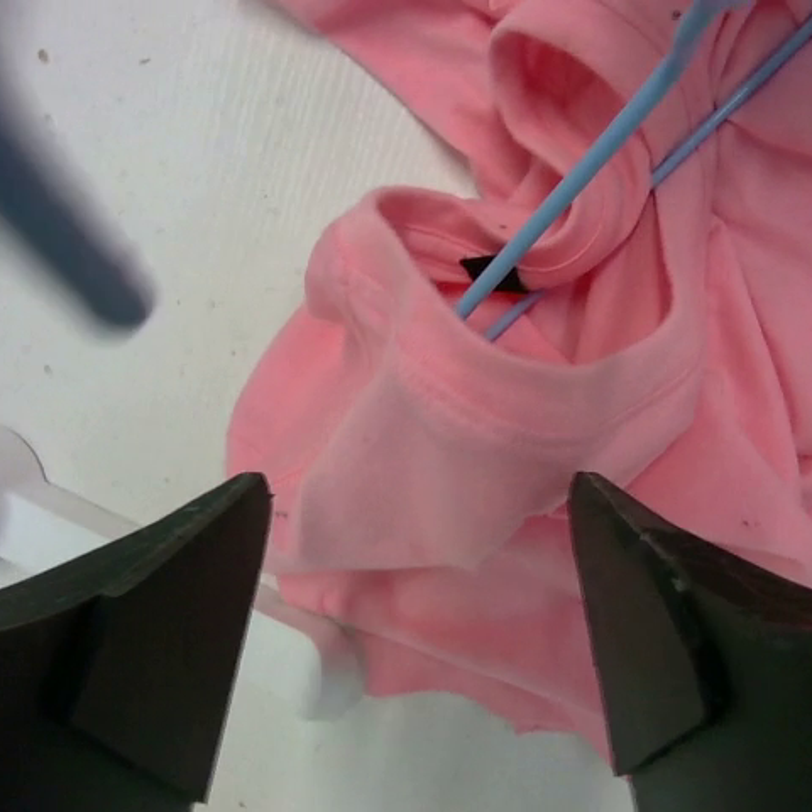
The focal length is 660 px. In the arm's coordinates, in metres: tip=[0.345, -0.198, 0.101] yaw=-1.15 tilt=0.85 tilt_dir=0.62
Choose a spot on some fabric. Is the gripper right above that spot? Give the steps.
Fabric: pixel (750, 334)
Spot straight below the gripper: (426, 480)
Gap right in the picture ≈ 0.082 m
Gap up in the picture ≈ 0.037 m
Picture right, in the arm's axes = (cos(yaw), sin(yaw)) = (cos(-1.15), sin(-1.15)) = (0.408, -0.913)
Picture up, in the arm's axes = (-sin(yaw), cos(yaw)) = (0.913, 0.408)
Move = gap right × picture right + gap up × picture up = 0.082 × (0.408, -0.913) + 0.037 × (0.913, 0.408) = (0.067, -0.060) m
Target = tip + move = (0.345, -0.198) + (0.067, -0.060) = (0.412, -0.258) m
Length of the move = √(0.067² + (-0.060)²) = 0.090 m
Lined up (within 0.02 m)? 0.090 ≥ 0.02, so no
